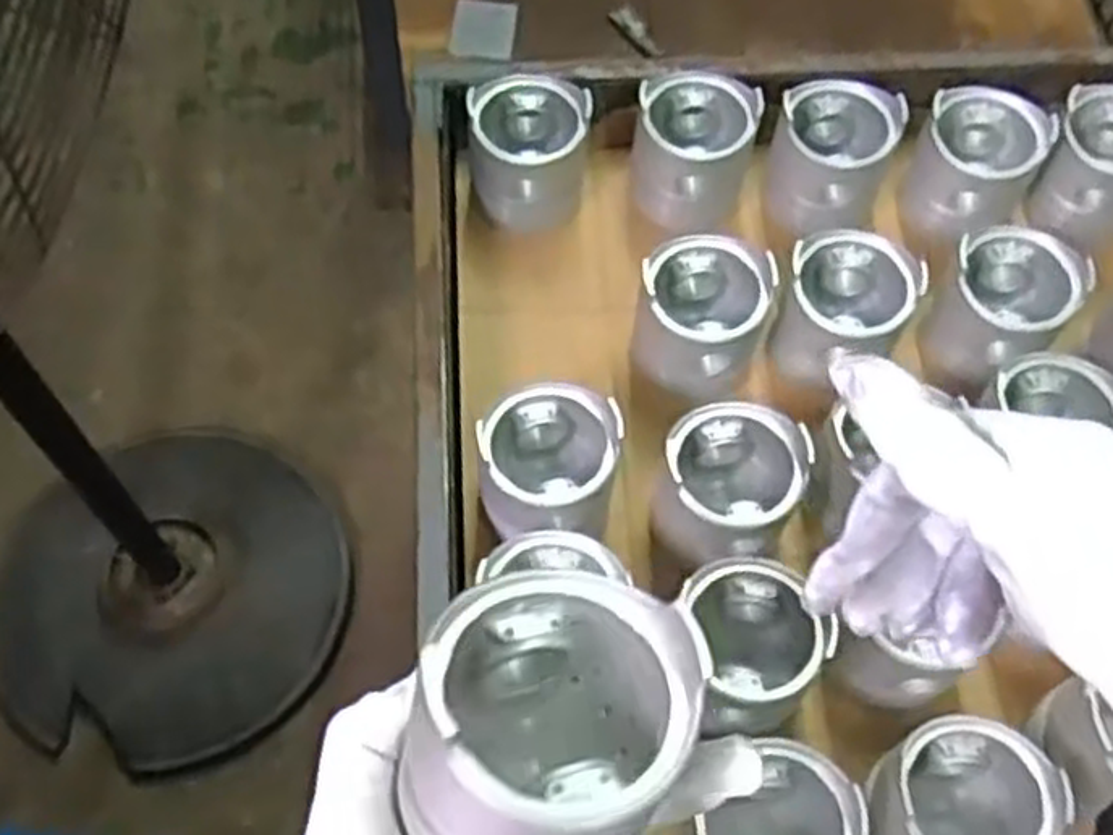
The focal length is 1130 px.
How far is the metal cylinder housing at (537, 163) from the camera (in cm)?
83.4
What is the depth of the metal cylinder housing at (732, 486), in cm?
70.6
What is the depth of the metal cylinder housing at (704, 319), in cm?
76.6
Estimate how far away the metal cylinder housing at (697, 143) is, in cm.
84.8
